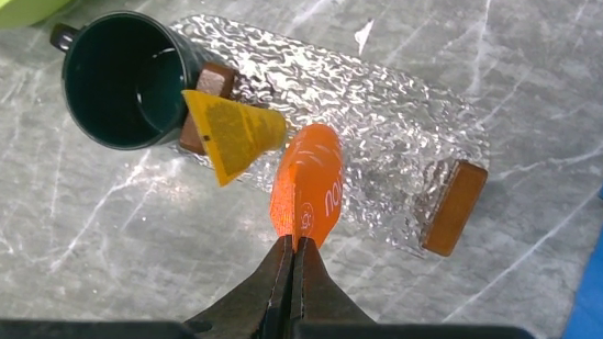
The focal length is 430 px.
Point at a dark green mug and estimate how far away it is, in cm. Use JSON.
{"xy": [129, 69], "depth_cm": 33.9}
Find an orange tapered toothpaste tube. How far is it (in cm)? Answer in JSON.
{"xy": [306, 193], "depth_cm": 16.9}
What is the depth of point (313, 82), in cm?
34.6
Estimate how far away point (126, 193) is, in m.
0.386
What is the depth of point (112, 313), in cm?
40.5
